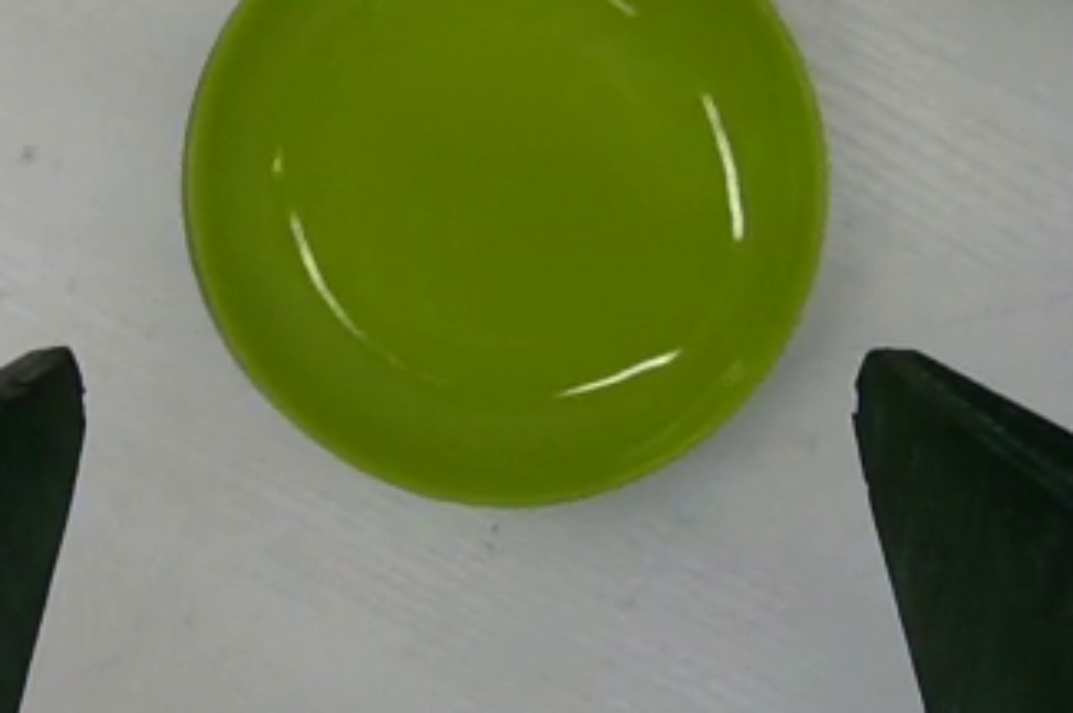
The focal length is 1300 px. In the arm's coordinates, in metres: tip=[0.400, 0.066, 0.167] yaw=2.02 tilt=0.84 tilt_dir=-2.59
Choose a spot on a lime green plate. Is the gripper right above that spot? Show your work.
Lime green plate: pixel (510, 173)
Going straight down, the gripper lands at: (545, 274)
Gap right in the picture ≈ -0.009 m
Gap up in the picture ≈ 0.024 m
Picture right, in the arm's axes = (cos(yaw), sin(yaw)) = (cos(2.02), sin(2.02)) = (-0.434, 0.901)
Picture up, in the arm's axes = (-sin(yaw), cos(yaw)) = (-0.901, -0.434)
Move = gap right * picture right + gap up * picture up = -0.009 * (-0.434, 0.901) + 0.024 * (-0.901, -0.434) = (-0.018, -0.019) m
New position = tip + move = (0.400, 0.066) + (-0.018, -0.019) = (0.382, 0.047) m
Distance to move = sqrt((-0.018)^2 + (-0.019)^2) = 0.026 m
Lined up (within 0.02 m)? 0.026 >= 0.02, so no
